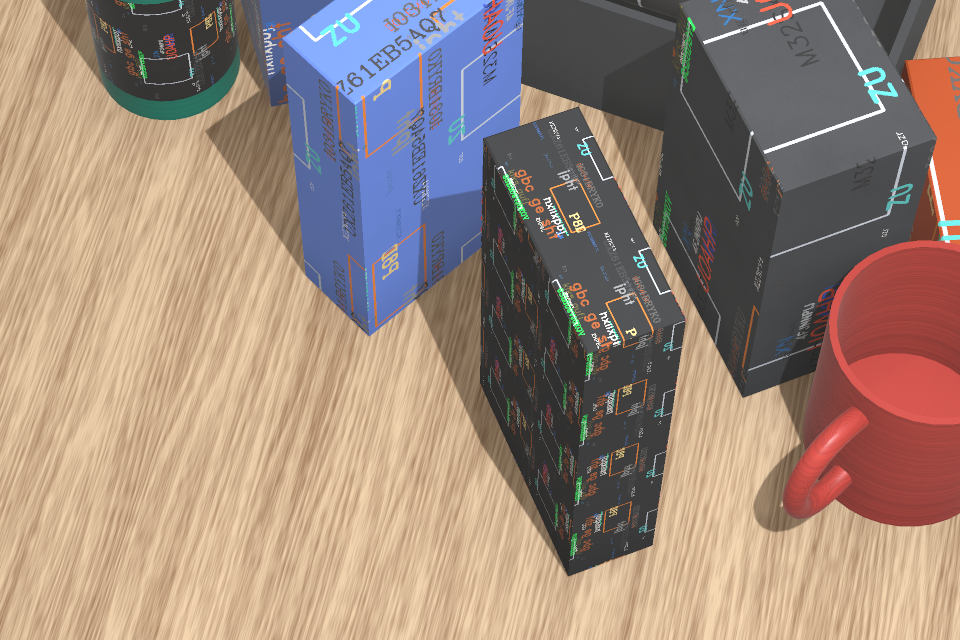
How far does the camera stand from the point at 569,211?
0.943 meters

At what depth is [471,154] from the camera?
1.082 m

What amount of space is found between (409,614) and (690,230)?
0.643 ft

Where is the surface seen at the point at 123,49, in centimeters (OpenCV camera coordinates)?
(-15.2, -11.5, 114.4)

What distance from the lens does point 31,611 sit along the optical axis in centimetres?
107.0

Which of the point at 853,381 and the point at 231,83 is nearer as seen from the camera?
the point at 853,381

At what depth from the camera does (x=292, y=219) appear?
1161 mm

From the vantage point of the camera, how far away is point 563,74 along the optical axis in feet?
3.862

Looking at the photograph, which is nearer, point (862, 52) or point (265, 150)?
point (862, 52)

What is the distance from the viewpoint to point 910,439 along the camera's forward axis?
102.5 centimetres

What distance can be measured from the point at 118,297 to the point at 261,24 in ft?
0.429

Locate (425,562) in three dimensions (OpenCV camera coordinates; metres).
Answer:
(-0.022, 0.098, 1.081)

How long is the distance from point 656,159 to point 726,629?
22.3cm

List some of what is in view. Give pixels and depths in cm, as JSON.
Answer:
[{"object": "box", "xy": [782, 171], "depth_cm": 98.2}]

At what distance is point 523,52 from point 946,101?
0.606 feet

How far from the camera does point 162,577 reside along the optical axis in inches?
42.42

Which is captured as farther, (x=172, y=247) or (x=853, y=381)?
(x=172, y=247)

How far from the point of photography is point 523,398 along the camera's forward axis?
41.12 inches
